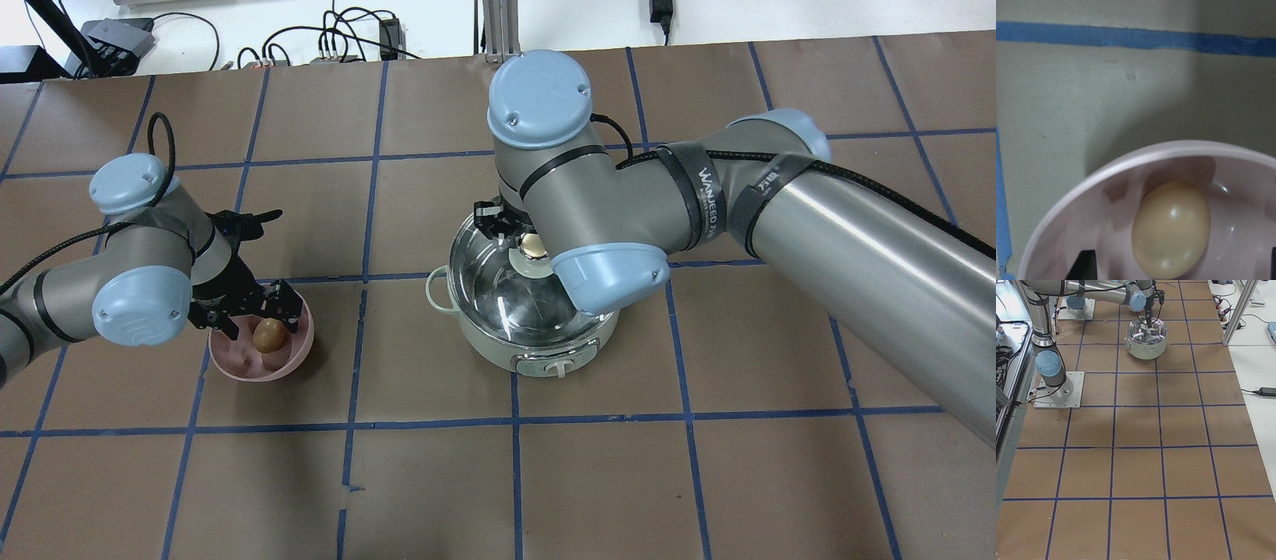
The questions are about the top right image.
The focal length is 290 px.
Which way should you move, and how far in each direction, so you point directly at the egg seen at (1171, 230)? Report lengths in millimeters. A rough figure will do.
6 mm to the left; 16 mm up
